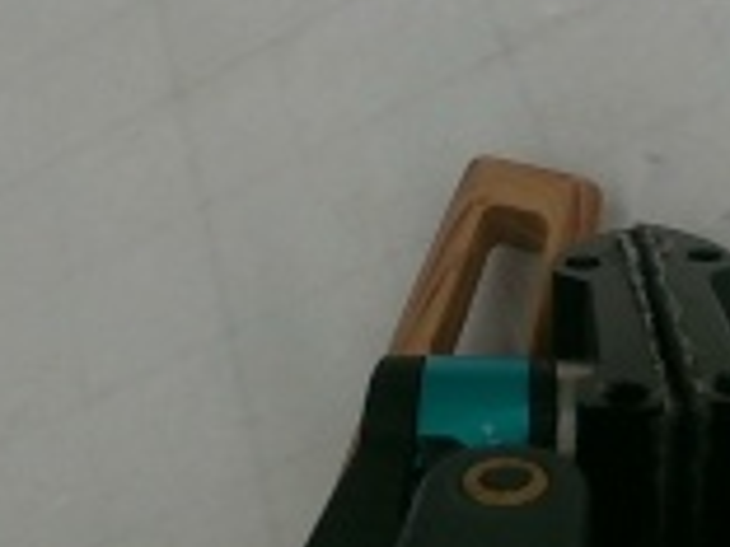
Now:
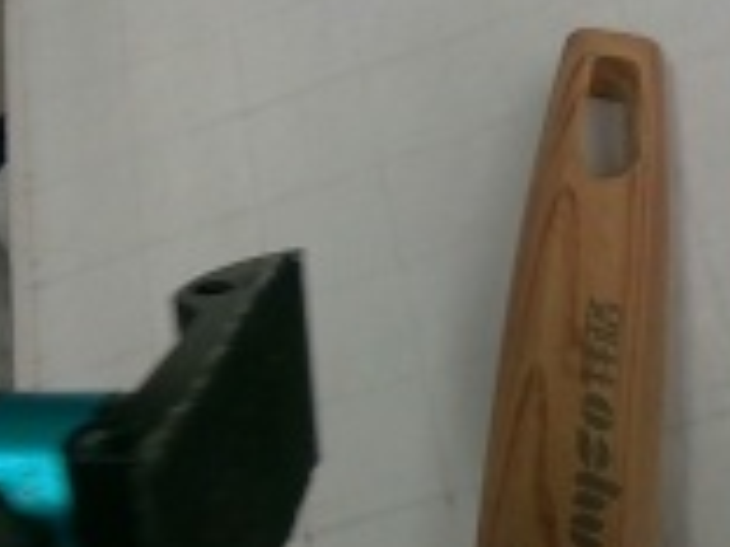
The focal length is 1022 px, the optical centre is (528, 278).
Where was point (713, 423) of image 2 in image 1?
out of view
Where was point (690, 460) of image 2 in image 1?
out of view
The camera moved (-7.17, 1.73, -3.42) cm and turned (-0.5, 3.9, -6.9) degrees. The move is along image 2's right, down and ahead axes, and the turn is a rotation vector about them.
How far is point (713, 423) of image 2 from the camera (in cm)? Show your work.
Same point in image 1: out of view, so can't triangulate
Depth by eye: about 14.8 cm
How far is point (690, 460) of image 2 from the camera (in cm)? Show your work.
Same point in image 1: out of view, so can't triangulate
Depth by eye: about 14.7 cm
